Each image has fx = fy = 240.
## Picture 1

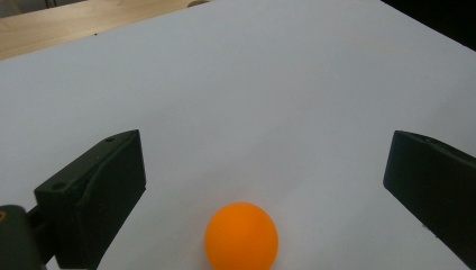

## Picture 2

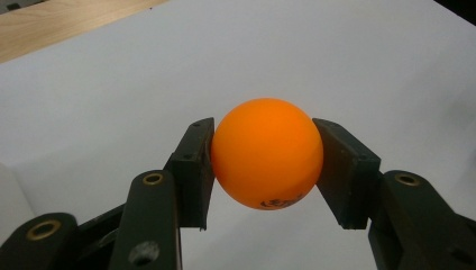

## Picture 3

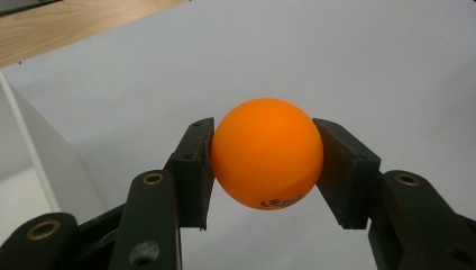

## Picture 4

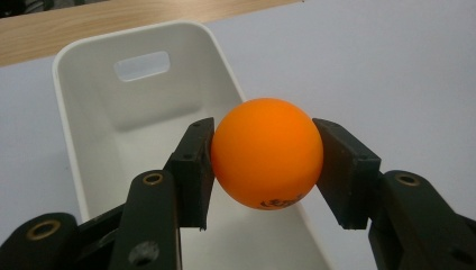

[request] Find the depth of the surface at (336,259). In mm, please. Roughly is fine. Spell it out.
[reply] Two hundred two millimetres.
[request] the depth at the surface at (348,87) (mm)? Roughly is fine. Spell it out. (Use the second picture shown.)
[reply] Two hundred eighty-six millimetres.
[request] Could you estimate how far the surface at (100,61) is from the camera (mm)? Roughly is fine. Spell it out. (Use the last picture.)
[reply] One hundred sixty-seven millimetres.
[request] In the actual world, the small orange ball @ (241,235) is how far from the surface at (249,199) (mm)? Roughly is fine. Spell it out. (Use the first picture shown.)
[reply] Forty-nine millimetres.
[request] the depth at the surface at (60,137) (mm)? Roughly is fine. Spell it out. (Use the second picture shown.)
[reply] Two hundred sixteen millimetres.
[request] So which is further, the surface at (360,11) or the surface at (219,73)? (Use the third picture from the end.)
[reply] The surface at (360,11).
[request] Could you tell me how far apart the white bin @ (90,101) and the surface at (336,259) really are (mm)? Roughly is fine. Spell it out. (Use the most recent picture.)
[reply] Two hundred thirty-one millimetres.
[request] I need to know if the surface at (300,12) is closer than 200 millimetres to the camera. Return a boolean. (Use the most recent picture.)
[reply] False
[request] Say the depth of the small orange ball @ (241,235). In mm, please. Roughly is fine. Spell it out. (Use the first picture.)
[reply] One hundred nineteen millimetres.
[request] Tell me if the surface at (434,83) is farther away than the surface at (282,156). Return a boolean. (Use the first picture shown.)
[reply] True
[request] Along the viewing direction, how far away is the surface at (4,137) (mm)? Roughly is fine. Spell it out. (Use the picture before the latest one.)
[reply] One hundred seventy-four millimetres.
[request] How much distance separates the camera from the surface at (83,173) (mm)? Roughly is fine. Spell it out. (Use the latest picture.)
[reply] One hundred twenty-one millimetres.
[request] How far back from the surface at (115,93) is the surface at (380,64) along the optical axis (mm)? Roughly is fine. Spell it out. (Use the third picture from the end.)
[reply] Sixty-eight millimetres.
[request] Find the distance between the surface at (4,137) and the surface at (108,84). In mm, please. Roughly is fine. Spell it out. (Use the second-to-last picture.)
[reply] One hundred millimetres.
